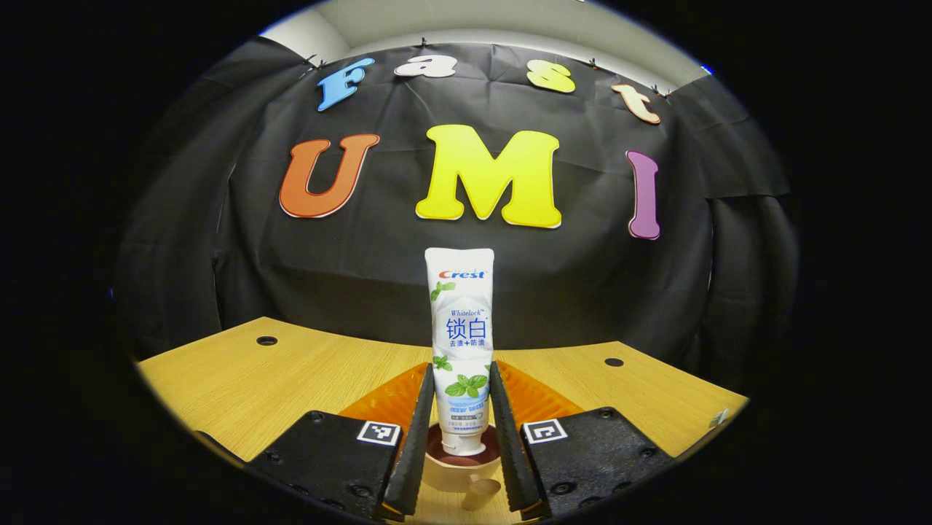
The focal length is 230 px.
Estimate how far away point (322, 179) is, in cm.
48.3
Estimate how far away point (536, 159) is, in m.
0.503
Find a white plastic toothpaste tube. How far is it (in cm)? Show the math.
Location: (460, 343)
Edge pixels: (432, 351), (492, 352)
Apparent size = √((492 - 432)² + (352 - 351)²) = 60 px
Actual size ≈ 3.4 cm
Depth = focal length × actual size / apparent size = 230 × 3.4 / 60 = 13.0 cm
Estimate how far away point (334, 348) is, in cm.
39.0
